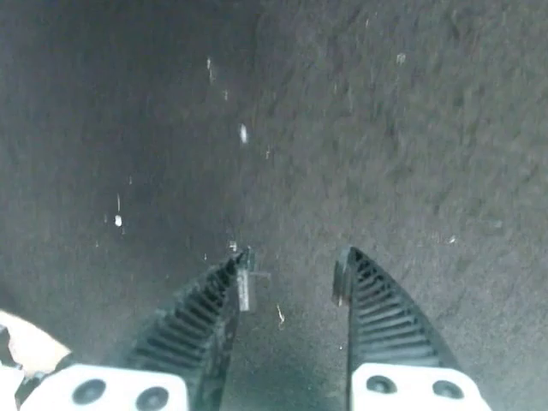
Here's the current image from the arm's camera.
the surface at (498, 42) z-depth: 7 inches.
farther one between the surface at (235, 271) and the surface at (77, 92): The surface at (77, 92).
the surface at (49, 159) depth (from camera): 9 inches.
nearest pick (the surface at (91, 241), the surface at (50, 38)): The surface at (50, 38).
